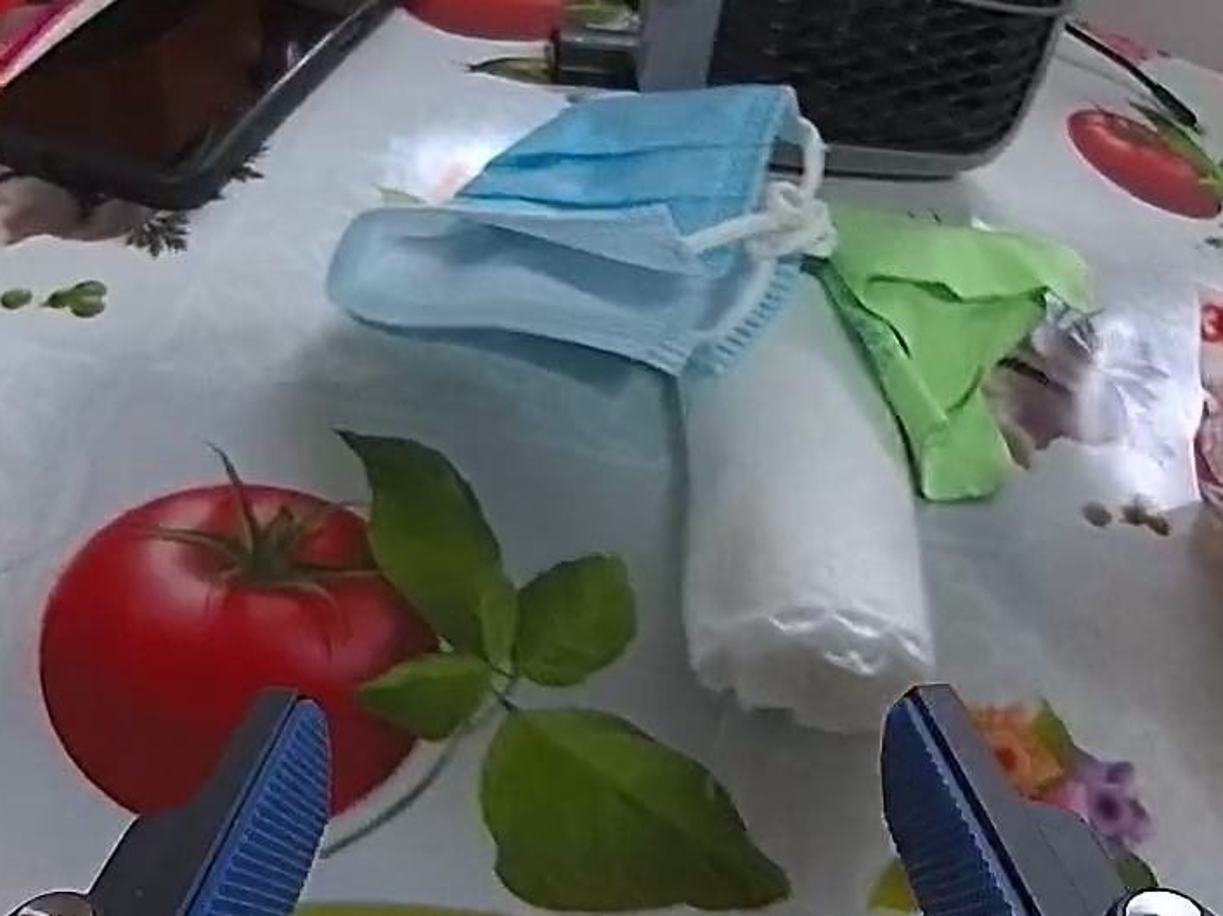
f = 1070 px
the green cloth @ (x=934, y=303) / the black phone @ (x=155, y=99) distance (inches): 7.7
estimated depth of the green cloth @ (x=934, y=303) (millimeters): 221
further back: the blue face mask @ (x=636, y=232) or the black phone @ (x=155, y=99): black phone
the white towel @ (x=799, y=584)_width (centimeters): 4.1
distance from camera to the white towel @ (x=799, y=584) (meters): 0.165
